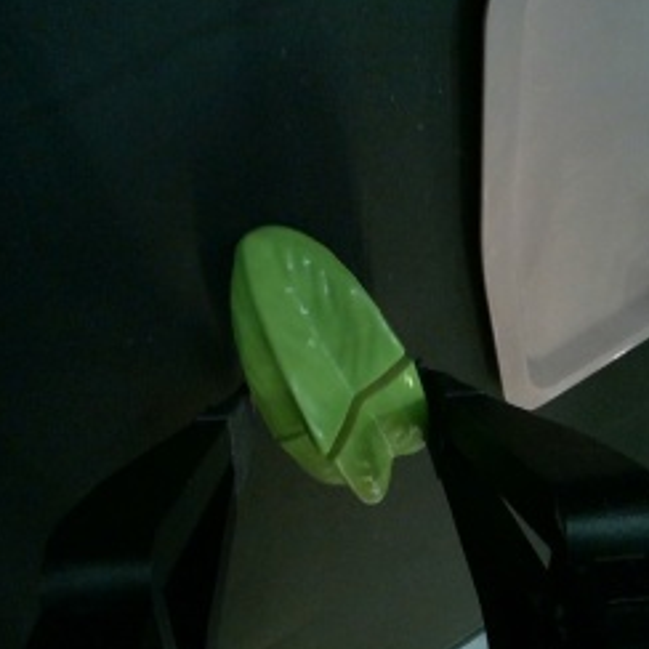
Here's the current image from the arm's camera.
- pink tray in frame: Yes.
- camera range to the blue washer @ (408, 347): Not found.
